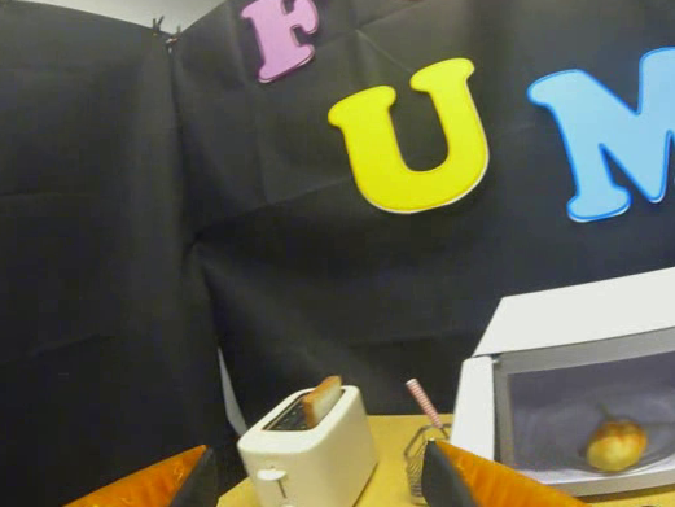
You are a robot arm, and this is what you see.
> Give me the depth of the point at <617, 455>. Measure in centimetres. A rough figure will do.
Approximately 32 cm
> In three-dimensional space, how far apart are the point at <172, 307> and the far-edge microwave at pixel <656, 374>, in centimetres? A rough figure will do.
Approximately 92 cm
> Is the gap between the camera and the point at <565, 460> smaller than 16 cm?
No
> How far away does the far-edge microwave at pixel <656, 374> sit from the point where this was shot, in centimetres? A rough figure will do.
Approximately 46 cm
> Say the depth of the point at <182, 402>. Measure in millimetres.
Approximately 826 mm
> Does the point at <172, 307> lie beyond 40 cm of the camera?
Yes
